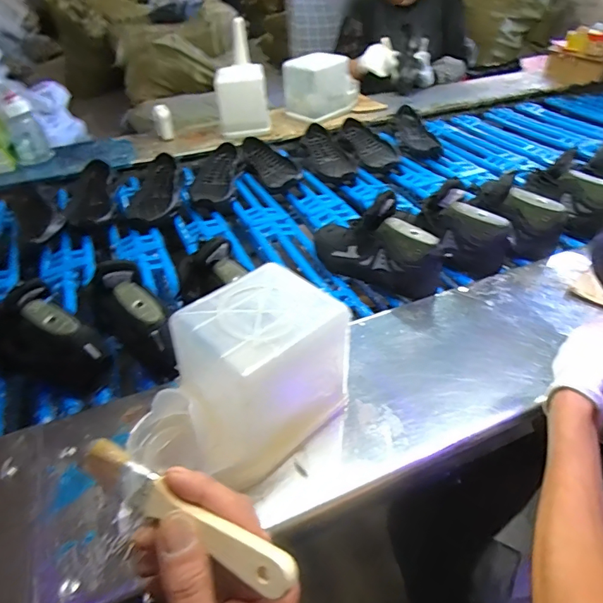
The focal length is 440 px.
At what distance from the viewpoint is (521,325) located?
67.0 cm

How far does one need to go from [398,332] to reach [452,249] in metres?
0.219

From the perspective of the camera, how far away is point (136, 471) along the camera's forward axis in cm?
28.3

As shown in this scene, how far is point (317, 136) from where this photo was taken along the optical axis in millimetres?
1223

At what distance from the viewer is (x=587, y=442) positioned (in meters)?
0.420

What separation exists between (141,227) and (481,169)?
876mm

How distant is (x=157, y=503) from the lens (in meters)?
0.273

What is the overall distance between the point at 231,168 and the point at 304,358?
0.742 meters

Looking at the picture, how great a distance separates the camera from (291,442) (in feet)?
1.635

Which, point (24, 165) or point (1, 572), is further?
point (24, 165)

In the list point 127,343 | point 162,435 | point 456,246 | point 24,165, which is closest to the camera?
point 162,435

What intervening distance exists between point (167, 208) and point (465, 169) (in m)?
0.766

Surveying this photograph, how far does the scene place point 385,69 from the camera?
4.920 ft

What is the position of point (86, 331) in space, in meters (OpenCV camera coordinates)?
(-0.273, 0.038, 0.554)

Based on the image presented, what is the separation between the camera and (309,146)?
1.203 metres

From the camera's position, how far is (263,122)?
48.29 inches

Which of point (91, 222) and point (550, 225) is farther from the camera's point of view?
point (91, 222)

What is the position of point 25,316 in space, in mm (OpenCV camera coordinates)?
(-357, 19, 561)

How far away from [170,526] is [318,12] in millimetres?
2043

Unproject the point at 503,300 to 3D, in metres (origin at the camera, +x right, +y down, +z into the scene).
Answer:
(0.319, -0.002, 0.709)

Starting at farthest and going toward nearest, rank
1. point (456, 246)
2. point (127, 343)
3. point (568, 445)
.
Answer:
point (456, 246), point (127, 343), point (568, 445)

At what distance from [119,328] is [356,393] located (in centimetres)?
33.7

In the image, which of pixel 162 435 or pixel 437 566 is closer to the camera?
pixel 162 435
